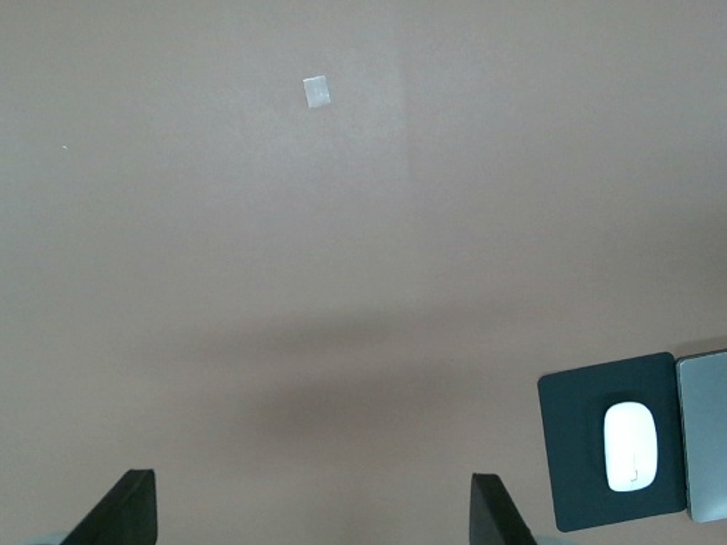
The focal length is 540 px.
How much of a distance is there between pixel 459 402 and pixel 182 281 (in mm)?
349

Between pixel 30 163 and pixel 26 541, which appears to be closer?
pixel 30 163

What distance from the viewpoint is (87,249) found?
0.586m

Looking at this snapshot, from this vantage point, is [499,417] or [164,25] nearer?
[164,25]

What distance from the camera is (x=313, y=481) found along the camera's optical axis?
2.091 ft

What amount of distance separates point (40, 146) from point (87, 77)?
0.298 feet

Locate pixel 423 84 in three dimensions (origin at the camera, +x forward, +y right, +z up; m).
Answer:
(0.575, 0.064, 0.201)

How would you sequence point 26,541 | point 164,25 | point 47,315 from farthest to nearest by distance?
point 26,541
point 47,315
point 164,25

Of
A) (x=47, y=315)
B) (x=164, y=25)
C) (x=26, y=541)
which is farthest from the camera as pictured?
(x=26, y=541)

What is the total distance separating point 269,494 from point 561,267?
437mm

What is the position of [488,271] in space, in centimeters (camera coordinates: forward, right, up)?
(60.8, 14.1, 0.1)

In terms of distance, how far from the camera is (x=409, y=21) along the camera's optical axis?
56.5 centimetres

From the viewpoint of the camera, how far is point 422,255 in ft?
1.976

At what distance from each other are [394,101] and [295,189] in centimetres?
14.3

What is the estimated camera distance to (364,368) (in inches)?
24.37

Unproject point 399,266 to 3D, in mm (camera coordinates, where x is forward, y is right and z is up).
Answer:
(603, 41, 7)

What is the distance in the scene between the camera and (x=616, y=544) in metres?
0.662

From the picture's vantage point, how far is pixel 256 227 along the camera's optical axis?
1.937ft

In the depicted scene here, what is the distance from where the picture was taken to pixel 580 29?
0.573 metres

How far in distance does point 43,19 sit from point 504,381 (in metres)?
0.641

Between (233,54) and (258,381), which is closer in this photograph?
(233,54)

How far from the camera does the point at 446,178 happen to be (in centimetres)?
59.1

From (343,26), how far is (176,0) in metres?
0.176
